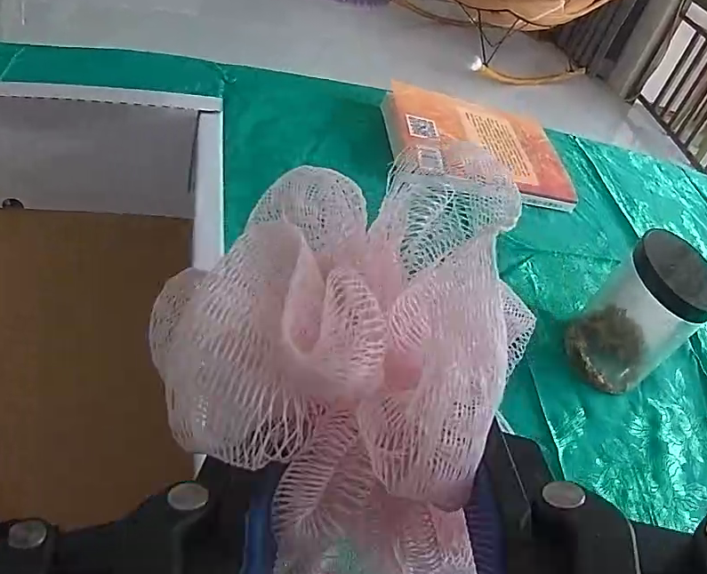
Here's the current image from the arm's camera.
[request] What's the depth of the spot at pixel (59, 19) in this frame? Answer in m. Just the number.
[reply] 1.561
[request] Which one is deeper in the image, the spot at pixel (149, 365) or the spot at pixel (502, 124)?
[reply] spot at pixel (502, 124)
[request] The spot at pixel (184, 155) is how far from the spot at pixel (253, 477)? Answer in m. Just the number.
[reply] 0.309
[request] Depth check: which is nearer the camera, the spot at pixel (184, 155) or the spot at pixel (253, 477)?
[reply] spot at pixel (253, 477)
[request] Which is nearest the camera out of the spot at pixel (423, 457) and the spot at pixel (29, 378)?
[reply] spot at pixel (423, 457)
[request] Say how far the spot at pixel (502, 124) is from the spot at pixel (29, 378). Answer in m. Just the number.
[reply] 0.541
